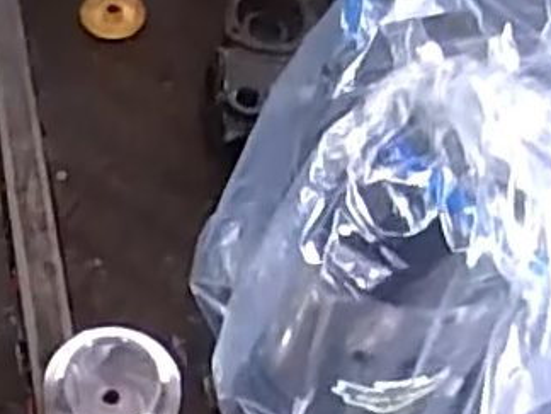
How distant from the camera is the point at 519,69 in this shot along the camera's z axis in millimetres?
432

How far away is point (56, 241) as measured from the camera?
0.791 meters

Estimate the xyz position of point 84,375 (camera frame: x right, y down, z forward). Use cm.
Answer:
(-13.6, 12.0, 71.5)

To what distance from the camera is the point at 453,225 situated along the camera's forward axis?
0.429 metres

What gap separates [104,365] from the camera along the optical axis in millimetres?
716

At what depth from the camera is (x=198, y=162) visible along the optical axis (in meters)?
0.846

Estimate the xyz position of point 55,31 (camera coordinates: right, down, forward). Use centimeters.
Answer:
(-20.1, -16.1, 91.9)

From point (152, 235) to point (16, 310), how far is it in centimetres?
12.3

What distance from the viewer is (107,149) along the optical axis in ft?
2.798

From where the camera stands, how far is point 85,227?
31.62 inches

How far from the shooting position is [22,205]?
0.807m

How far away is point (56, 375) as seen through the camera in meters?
0.692

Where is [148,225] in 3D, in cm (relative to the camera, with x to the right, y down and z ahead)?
(-10.1, 1.5, 80.9)

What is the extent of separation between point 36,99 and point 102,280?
0.191m

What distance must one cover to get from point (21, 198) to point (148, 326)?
6.12 inches
